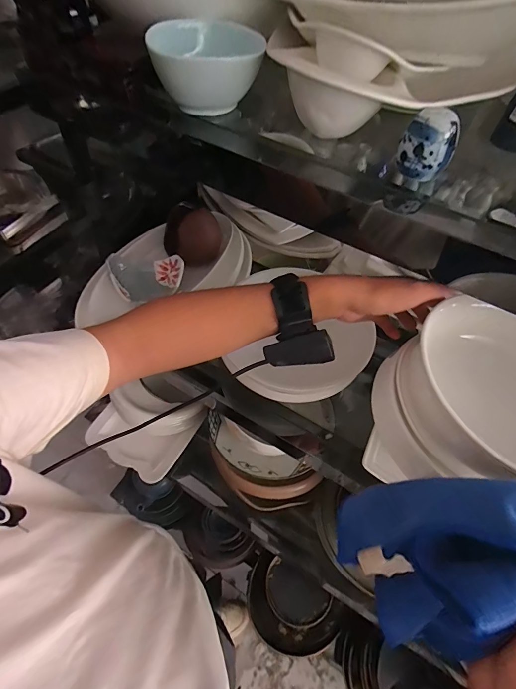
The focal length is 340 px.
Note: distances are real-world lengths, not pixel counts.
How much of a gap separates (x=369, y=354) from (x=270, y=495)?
0.384 m

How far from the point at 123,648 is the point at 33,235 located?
55.84 inches

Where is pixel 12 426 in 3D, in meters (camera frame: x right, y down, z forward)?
(-0.170, 0.057, 0.237)

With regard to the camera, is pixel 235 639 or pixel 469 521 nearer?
pixel 469 521

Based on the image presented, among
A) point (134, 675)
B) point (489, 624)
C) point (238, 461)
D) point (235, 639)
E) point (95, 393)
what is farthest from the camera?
point (235, 639)

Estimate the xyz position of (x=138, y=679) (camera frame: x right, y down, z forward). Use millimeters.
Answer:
(-80, 224, 229)

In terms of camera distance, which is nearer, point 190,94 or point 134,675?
point 134,675

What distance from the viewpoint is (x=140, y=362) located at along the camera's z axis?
1.108ft

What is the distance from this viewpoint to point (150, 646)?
10.25 inches

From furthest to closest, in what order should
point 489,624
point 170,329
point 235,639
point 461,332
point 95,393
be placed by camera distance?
point 235,639 > point 461,332 > point 170,329 > point 95,393 > point 489,624

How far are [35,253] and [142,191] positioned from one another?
53.5cm

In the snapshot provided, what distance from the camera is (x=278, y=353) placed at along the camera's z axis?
0.364 m

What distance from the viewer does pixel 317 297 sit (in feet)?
1.124

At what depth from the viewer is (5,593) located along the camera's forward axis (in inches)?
7.05

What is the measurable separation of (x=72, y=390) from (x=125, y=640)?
0.184m

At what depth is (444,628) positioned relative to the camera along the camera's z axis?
0.838 feet

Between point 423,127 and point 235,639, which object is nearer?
point 423,127

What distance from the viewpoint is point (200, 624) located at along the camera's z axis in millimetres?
357

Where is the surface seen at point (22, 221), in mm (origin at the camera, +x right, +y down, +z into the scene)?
(-844, -438, 1223)

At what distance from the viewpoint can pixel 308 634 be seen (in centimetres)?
101.0

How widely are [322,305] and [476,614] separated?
253mm

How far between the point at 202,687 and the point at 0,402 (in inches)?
11.91

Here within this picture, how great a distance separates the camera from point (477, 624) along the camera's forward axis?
175mm
